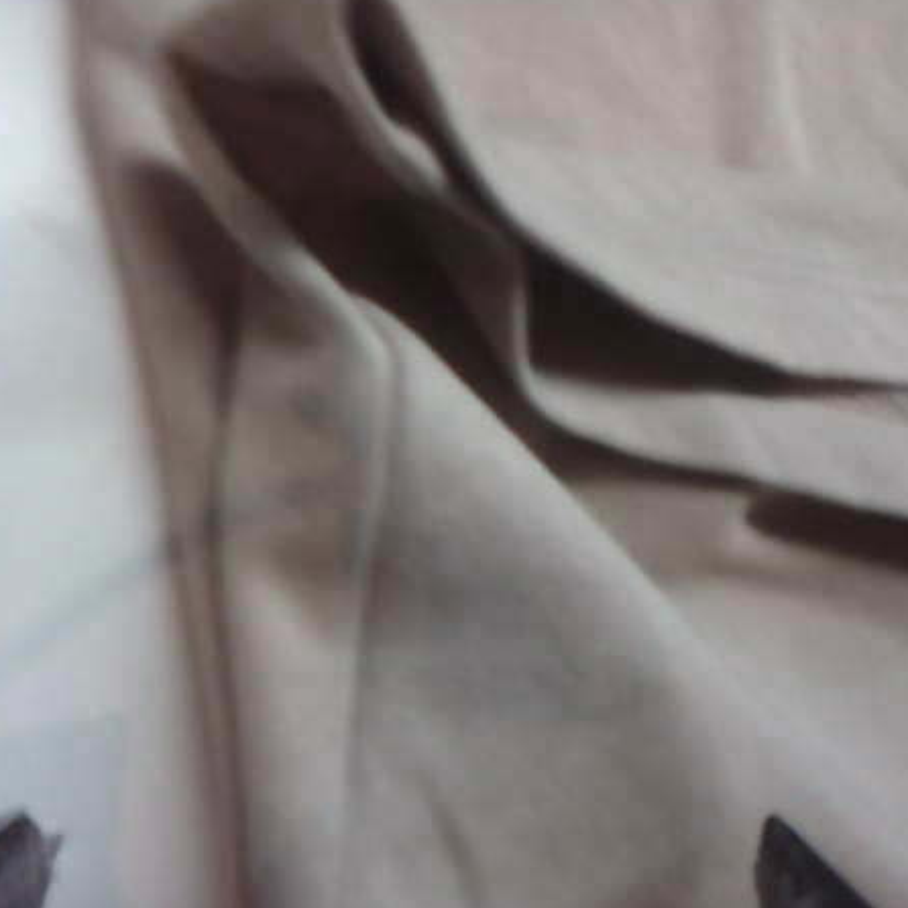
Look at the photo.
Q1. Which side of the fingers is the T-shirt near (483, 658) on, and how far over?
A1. 0.9 centimeters right

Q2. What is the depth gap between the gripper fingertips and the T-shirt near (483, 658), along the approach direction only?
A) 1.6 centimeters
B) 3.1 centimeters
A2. B) 3.1 centimeters

